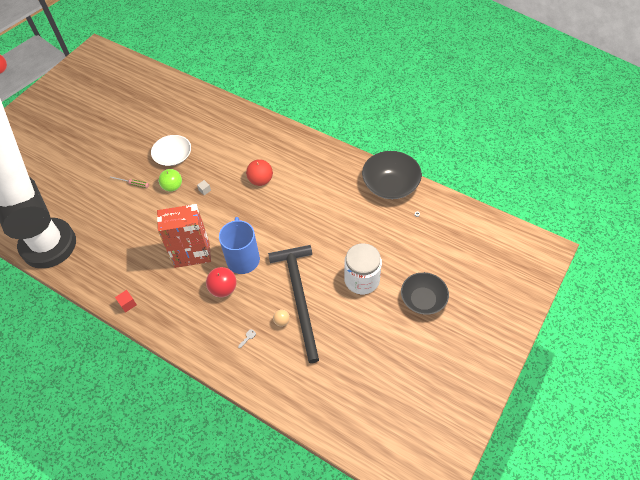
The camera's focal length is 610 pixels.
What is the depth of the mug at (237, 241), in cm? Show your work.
Physical size ≈ 13.3 cm
Endpoints: (232, 221), (247, 272)
Size in the image = √((247 − 232)² + (272 − 221)²) = 53 px
Distance = focal length × physical size / size in the image = 610 × 13.3 / 53 = 153.1 cm
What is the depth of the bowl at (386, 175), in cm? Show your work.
Physical size ≈ 15.9 cm
Endpoints: (362, 175), (421, 175)
Size in the image = 421 − 362 = 59 px
Distance = focal length × physical size / size in the image = 610 × 15.9 / 59 = 164.4 cm
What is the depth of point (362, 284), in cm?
146.0
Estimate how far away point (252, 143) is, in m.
1.791
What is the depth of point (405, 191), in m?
1.665
